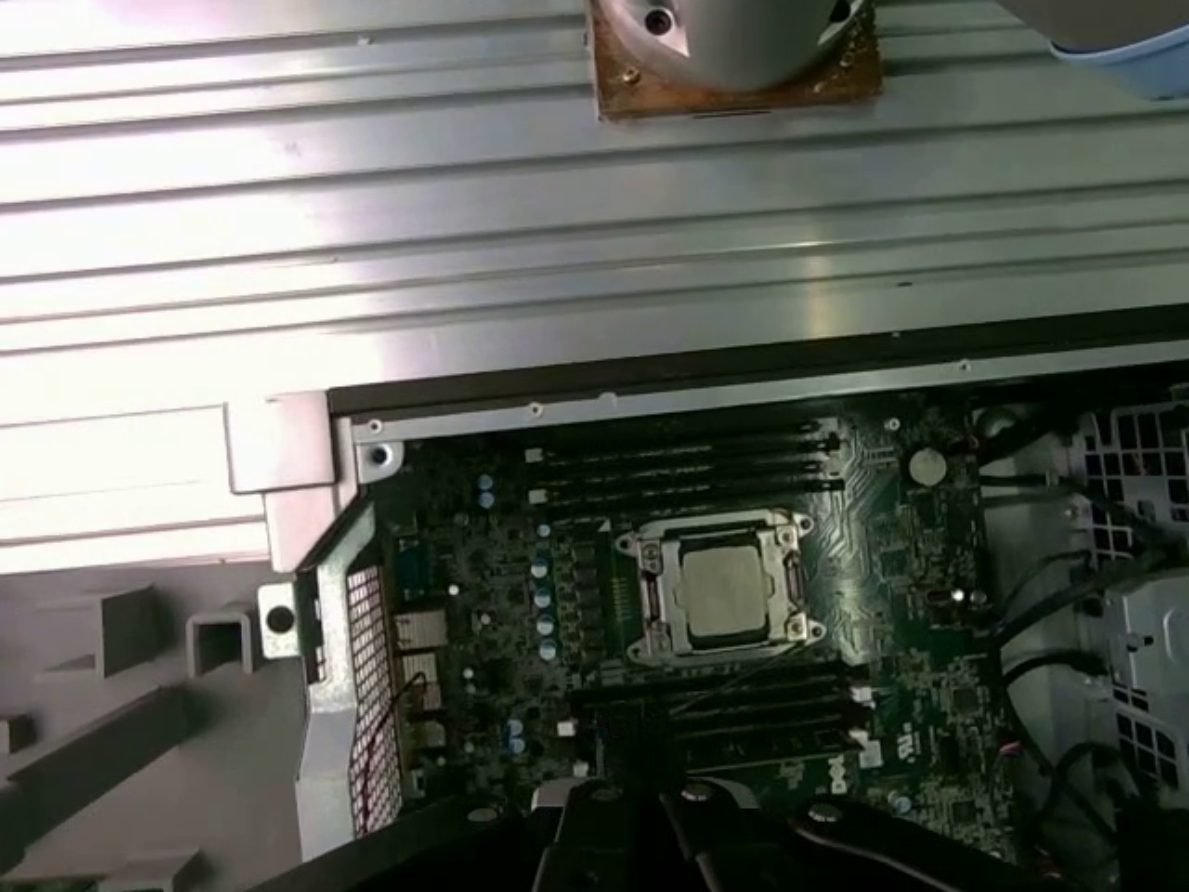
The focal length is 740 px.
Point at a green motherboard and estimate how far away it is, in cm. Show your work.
Pixel: (807, 537)
Opposite edges: (401, 675), (989, 621)
Span in pixels = √((989 − 401)² + (675 − 621)²) = 590 px
Actual span ≈ 30.0 cm
Depth = focal length × actual span ÷ span in pixels = 740 × 30.0 ÷ 590 = 37.6 cm
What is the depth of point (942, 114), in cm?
41.4
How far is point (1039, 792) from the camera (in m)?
0.385
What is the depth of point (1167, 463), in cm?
33.9
